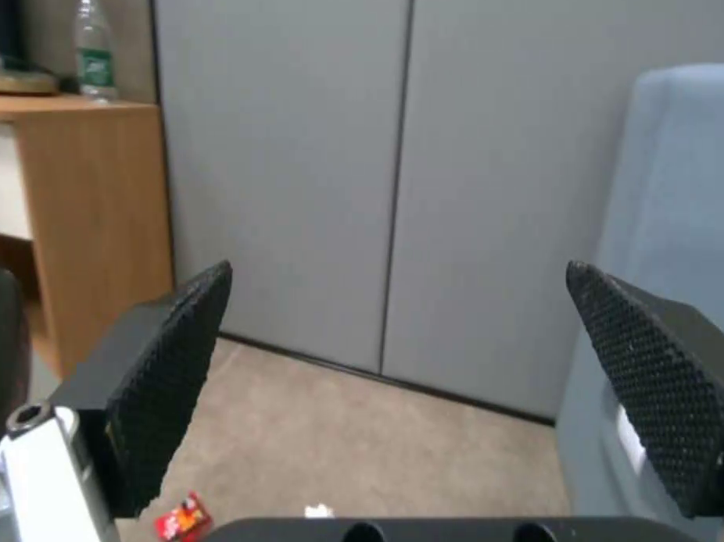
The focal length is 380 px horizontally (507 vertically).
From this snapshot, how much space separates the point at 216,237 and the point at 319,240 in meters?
0.271

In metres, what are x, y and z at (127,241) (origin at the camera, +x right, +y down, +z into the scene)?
(-0.510, -0.048, 0.828)

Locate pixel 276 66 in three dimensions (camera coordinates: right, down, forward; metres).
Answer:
(-0.174, -0.311, 0.768)

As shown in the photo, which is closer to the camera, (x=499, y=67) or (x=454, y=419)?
(x=499, y=67)

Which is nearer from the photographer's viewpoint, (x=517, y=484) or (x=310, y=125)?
(x=517, y=484)

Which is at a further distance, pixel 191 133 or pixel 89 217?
pixel 191 133

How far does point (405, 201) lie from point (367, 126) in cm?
13.4

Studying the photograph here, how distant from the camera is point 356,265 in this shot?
2.721 feet

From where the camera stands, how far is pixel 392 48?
0.690 m

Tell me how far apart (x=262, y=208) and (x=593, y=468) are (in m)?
0.724

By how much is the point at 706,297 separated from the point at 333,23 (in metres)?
0.657

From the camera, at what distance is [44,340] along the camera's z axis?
2.636 feet

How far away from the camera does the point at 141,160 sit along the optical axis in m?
0.836

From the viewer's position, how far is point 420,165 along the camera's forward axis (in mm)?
727

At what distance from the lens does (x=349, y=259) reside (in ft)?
2.727

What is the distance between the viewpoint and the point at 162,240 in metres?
0.927

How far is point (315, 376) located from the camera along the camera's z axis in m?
0.881
